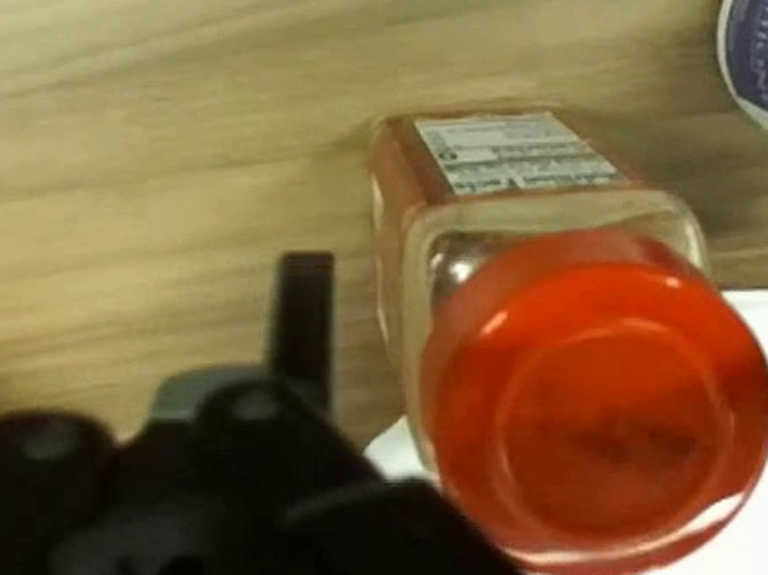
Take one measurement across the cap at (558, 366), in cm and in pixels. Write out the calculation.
True span ≈ 4.3 cm
Edge pixels: (474, 274), (711, 534)
Span in pixels = √((711 - 474)² + (534 - 274)²) = 352 px
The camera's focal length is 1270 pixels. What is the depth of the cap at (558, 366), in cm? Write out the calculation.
Distance from the camera = focal length × true span / span in pixels = 1270 × 4.3 / 352 = 15.5 cm
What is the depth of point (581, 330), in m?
0.153
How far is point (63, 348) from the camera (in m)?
0.263
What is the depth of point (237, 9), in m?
0.249
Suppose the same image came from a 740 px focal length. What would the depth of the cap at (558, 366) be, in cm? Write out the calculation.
Distance from the camera = focal length × true span / span in pixels = 740 × 4.3 / 352 = 9.0 cm
